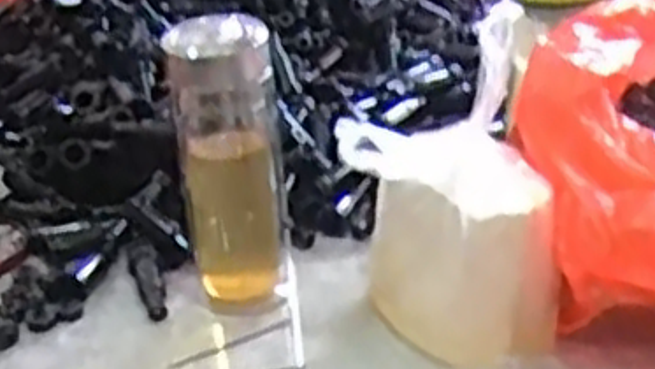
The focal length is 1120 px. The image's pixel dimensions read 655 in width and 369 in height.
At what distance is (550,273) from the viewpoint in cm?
64.3

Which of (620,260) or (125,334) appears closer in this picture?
(620,260)

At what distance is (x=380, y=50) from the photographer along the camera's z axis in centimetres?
102.3

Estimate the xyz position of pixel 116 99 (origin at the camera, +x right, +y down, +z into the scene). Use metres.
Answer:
(-0.160, -0.064, 0.860)

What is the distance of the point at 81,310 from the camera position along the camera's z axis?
0.74m

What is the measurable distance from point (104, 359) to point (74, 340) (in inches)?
1.37

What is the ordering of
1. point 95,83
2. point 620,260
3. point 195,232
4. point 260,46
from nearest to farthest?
point 620,260 < point 260,46 < point 195,232 < point 95,83

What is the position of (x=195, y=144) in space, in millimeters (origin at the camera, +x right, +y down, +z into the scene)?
(-83, -24, 710)

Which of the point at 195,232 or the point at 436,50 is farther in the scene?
the point at 436,50

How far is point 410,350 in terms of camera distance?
2.181 ft

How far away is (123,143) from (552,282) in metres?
0.35

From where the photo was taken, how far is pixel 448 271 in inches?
25.27

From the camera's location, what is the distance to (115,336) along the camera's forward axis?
0.71 m

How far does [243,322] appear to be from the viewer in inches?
28.20

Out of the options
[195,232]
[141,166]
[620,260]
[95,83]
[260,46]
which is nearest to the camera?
[620,260]

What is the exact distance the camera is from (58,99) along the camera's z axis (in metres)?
0.92

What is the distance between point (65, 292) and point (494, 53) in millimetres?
323

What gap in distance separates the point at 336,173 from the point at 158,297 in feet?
0.59

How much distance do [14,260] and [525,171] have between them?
36.8 cm

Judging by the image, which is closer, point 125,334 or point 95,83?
point 125,334

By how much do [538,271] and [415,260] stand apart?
0.243 feet

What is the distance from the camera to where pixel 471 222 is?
614 millimetres

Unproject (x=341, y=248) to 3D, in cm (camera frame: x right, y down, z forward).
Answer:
(1.0, 4.6, 80.4)
